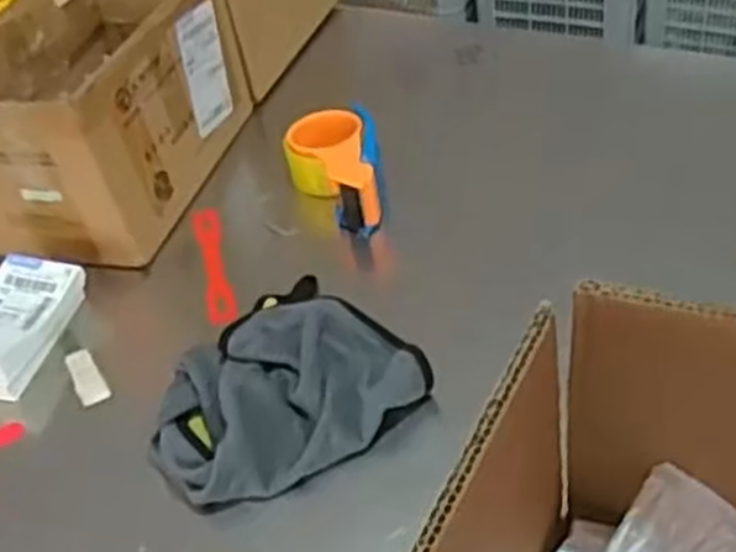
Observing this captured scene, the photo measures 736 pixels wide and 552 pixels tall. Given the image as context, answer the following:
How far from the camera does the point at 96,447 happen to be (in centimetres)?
88.5

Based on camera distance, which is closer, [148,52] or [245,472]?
[245,472]

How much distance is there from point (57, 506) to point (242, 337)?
0.220 m

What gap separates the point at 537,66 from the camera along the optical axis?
1.159m

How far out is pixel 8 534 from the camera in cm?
81.8

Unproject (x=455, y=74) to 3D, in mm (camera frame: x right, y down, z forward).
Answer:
(105, -242, 1153)

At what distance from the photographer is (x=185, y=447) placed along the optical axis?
2.519 ft

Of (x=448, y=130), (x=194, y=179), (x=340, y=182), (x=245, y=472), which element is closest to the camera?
(x=245, y=472)

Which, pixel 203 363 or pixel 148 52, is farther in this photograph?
pixel 148 52

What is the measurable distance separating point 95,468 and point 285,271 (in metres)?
0.321

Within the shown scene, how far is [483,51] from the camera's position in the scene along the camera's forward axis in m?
1.168

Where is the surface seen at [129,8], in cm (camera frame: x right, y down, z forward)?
(-25.5, -28.8, 105.9)

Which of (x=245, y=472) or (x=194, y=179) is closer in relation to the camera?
(x=245, y=472)

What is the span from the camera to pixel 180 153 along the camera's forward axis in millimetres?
998

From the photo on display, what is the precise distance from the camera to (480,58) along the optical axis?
3.810ft

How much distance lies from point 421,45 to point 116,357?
0.533 m

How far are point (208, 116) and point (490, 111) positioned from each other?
0.332 metres

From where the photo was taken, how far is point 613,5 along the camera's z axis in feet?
6.816

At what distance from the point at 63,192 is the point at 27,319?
0.398 ft

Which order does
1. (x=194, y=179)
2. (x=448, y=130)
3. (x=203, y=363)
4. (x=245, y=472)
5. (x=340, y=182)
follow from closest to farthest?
(x=245, y=472), (x=203, y=363), (x=340, y=182), (x=194, y=179), (x=448, y=130)

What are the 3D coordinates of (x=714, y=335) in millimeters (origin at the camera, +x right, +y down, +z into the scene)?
(126, 22, 342)

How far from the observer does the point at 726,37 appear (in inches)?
80.78

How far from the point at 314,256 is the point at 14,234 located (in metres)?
0.314
